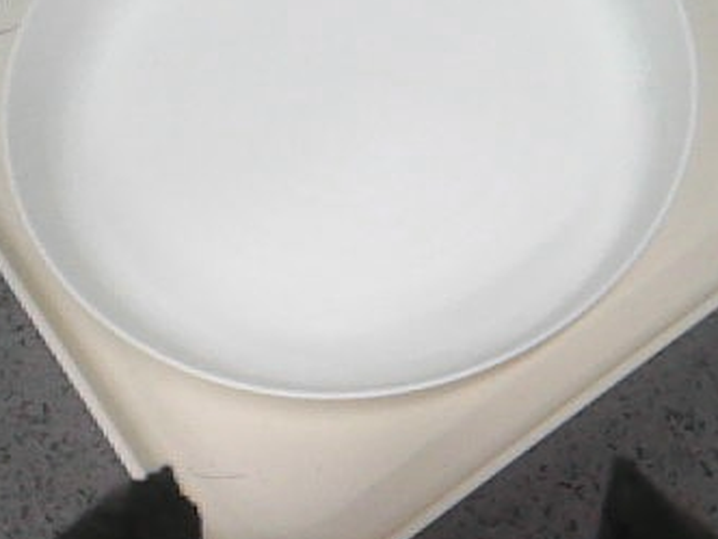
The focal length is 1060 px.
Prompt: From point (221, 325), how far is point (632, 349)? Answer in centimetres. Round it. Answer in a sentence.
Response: The segment joining point (221, 325) and point (632, 349) has a length of 11 cm.

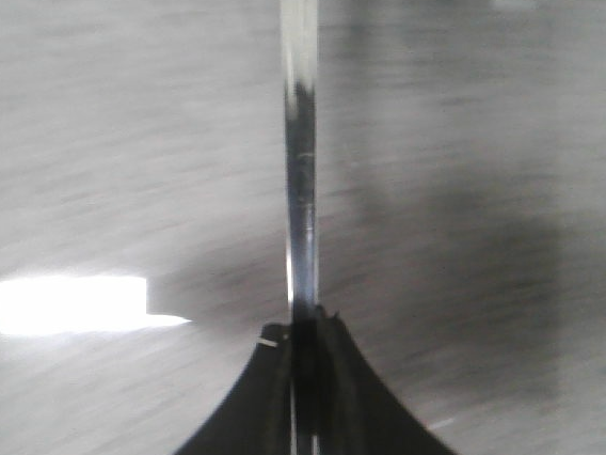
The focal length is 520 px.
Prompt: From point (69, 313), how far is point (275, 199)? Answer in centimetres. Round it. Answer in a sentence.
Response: The segment joining point (69, 313) and point (275, 199) has a length of 7 cm.

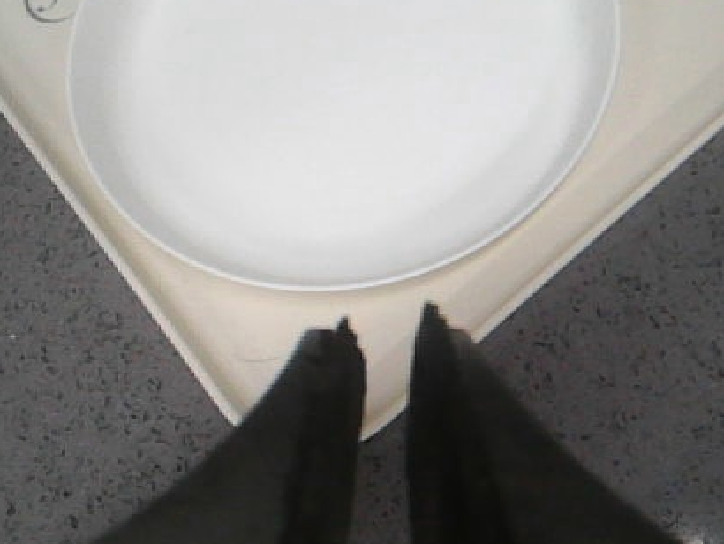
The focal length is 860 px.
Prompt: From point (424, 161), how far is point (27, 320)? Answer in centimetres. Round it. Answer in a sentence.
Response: The segment joining point (424, 161) and point (27, 320) has a length of 14 cm.

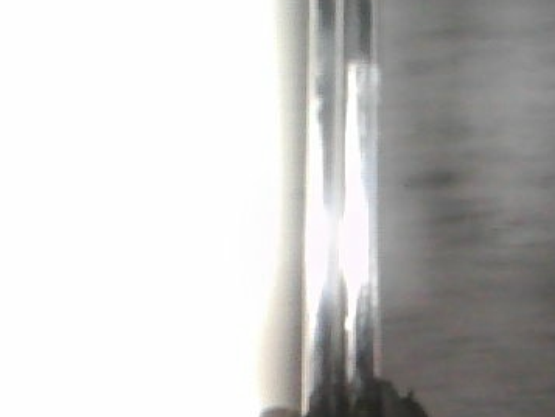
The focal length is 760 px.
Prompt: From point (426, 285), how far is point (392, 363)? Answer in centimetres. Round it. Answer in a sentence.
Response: The segment joining point (426, 285) and point (392, 363) has a length of 2 cm.

